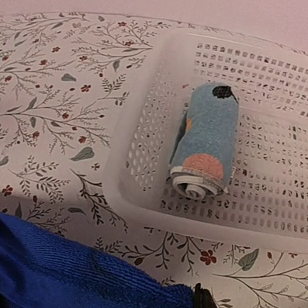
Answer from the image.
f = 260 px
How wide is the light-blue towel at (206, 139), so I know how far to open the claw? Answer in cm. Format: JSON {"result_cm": 6.2}
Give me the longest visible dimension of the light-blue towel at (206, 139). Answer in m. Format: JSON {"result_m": 0.140}
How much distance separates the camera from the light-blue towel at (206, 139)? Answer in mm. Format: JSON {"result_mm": 293}
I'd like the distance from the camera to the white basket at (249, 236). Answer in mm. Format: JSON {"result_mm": 207}
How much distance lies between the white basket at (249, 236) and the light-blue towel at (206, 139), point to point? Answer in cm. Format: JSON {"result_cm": 12.6}
